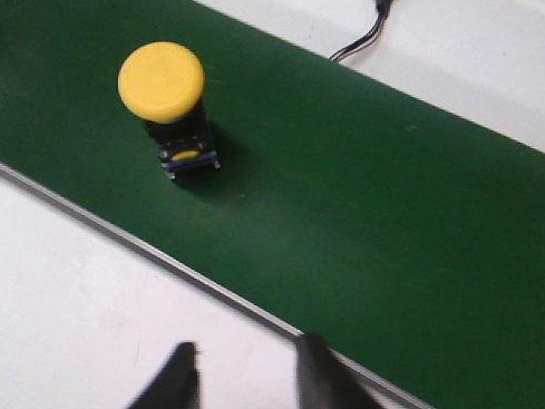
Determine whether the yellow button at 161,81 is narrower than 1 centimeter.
No
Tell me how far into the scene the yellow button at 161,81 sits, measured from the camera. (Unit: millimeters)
220 millimeters
